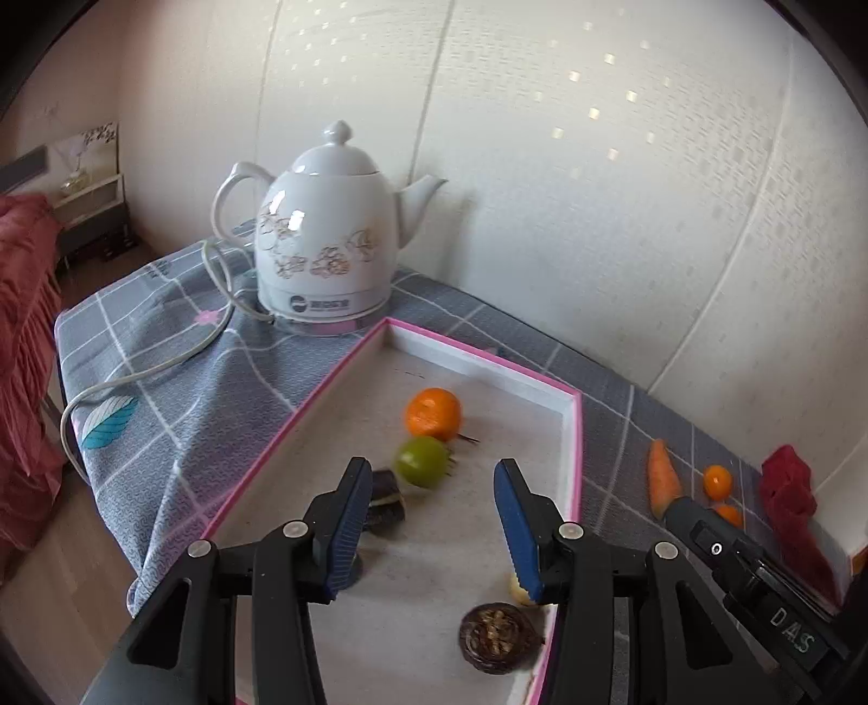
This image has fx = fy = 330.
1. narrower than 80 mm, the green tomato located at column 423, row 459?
yes
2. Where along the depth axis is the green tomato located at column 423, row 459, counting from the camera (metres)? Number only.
0.20
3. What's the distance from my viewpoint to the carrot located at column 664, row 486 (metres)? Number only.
0.22
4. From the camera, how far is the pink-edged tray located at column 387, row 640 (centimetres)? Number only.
14
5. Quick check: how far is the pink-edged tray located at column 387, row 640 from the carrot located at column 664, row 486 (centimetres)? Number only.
24
